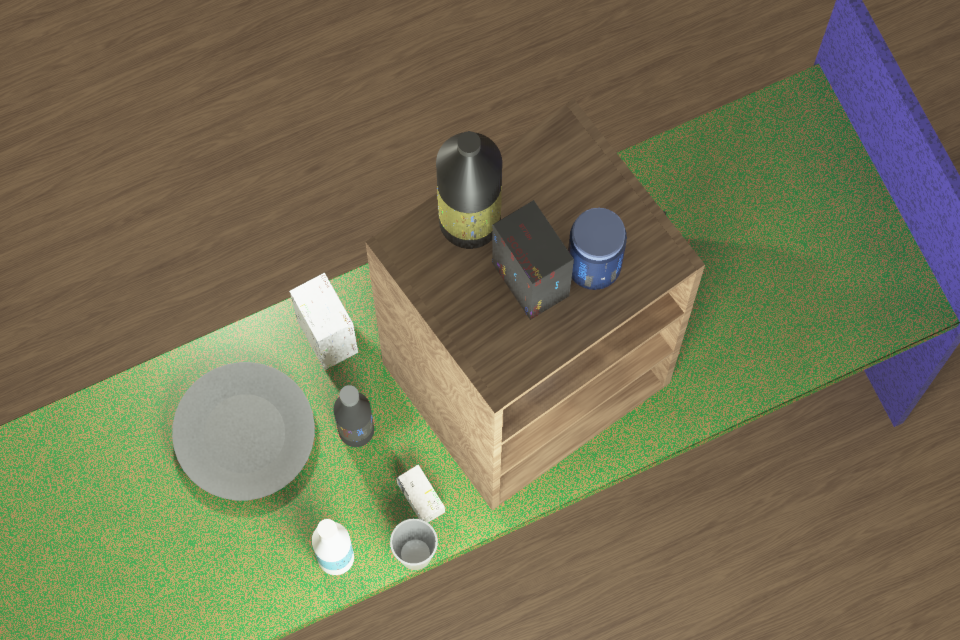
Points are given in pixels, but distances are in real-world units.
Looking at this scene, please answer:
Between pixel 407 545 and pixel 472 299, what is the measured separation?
69.4cm

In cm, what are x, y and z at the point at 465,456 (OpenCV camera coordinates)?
(-2.3, 21.8, 384.6)

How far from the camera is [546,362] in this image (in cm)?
335.6

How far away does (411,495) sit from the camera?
3.921 metres

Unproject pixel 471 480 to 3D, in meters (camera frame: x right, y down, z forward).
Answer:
(-0.014, 0.264, 3.956)

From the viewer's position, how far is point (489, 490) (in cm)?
384.3

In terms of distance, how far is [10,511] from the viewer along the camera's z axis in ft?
12.990

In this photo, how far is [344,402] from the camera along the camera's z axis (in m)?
3.773

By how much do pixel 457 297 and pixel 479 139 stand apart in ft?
1.097

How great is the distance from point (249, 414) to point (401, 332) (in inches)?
18.71

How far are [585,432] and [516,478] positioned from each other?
13.8 cm

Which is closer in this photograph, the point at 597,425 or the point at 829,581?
the point at 597,425

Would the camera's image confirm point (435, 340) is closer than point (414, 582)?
Yes

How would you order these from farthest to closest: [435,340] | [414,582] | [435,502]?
[414,582] > [435,502] > [435,340]

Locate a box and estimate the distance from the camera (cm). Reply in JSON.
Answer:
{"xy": [324, 321], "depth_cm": 386.9}

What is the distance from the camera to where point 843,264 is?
408.0cm

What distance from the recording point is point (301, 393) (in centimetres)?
399.1

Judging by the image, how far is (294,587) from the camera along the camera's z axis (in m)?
3.924
